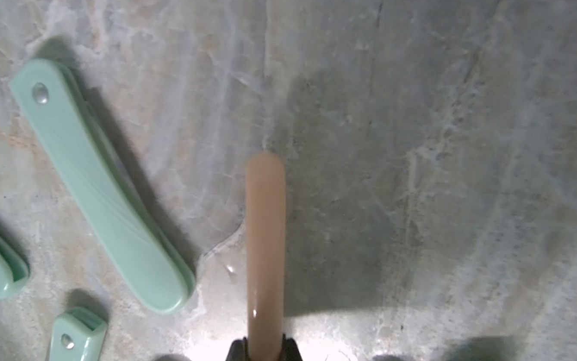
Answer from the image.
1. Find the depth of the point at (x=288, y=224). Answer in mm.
101 mm.
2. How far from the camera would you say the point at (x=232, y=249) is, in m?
0.105 m.
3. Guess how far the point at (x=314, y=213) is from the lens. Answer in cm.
10.0 cm.
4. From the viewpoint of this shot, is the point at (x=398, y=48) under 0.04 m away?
No.
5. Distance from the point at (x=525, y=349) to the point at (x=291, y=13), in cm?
12.5 cm.
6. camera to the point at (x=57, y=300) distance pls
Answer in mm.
119 mm.
